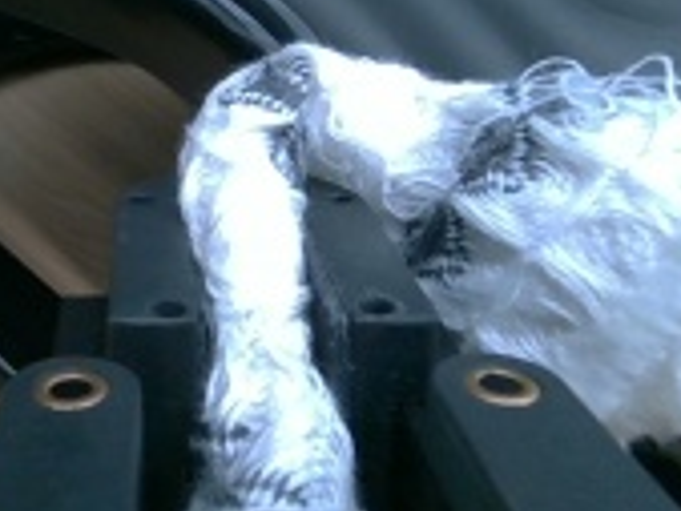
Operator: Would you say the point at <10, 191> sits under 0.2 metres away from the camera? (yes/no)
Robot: no
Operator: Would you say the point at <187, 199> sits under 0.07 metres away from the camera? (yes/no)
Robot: no
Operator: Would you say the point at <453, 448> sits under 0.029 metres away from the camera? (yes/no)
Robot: no
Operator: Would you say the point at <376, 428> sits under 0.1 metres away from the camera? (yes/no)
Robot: yes
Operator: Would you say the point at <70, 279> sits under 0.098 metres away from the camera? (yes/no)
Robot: no
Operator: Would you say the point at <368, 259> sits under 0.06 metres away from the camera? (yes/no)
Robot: no
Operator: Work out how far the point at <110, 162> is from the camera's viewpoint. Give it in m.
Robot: 0.278
